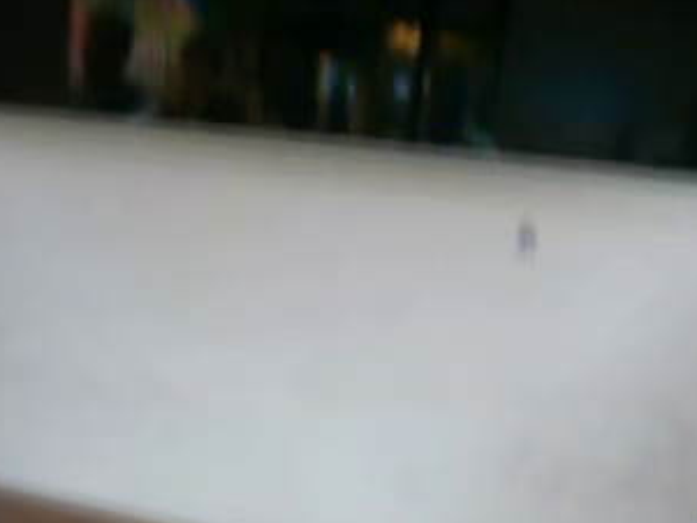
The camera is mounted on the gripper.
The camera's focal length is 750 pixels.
the spot at pixel column 614, row 105 observed depth (metres): 0.65
the spot at pixel column 228, row 278 observed depth (metres): 0.71
the spot at pixel column 367, row 461 observed depth (metres): 0.70
the spot at pixel column 390, row 420 observed depth (metres): 0.69
the spot at pixel column 109, row 24 observed depth (metres): 0.75
the spot at pixel column 112, row 406 observed depth (metres): 0.75
the spot at pixel column 383, row 452 depth (metres): 0.69
